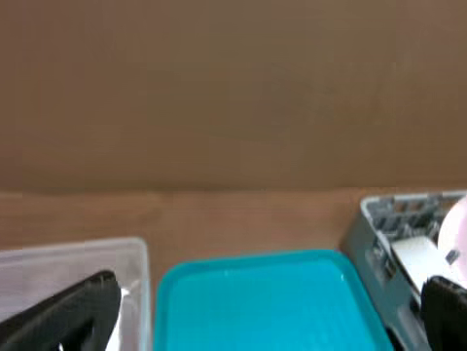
Query: Calculate the end-effector-frame translation, excluding approach, that aligns the gripper with the teal tray at (262, 302). Use a full sentence.
Result: Centering the claw on the teal tray at (262, 302) means moving it 17 mm left and 294 mm down.
Query: sideways offset the tub at (48, 268) vs gripper
Use a full sentence.
Result: Lining my fingers up with the tub at (48, 268) takes a sideways move of 275 mm left.
Query: Along the approach axis, how far is the tub at (48, 268) ahead of the jaws? Use a full sentence.
Result: Measured along the approach axis, the fingertips are short of the tub at (48, 268) by 221 mm.
Query: I want to know how far the teal tray at (262, 302) is from the camera. Use a full sentence.
Result: The teal tray at (262, 302) is at a depth of 459 mm.
